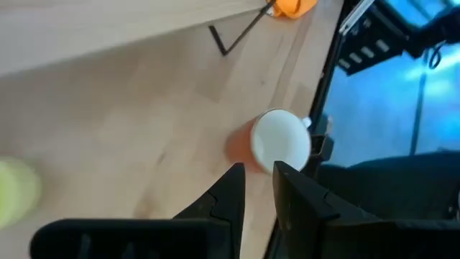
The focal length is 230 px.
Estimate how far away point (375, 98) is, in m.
1.82
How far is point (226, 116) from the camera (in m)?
0.41
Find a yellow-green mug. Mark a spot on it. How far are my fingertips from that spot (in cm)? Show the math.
Where the fingertips would meet: at (253, 172), depth ≈ 11.0 cm
Yellow-green mug: at (15, 188), depth ≈ 21.6 cm
Ahead = object depth − fingertip depth = 21.6 − 11.0 = 10.6 cm
Right of the fingertips ≈ -21.3 cm
Down from the fingertips ≈ 3.4 cm
Total distance = √(ahead² + right² + down²) = √(10.6² + (-21.3)² + 3.4²) = 24.0 cm
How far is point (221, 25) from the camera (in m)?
0.43
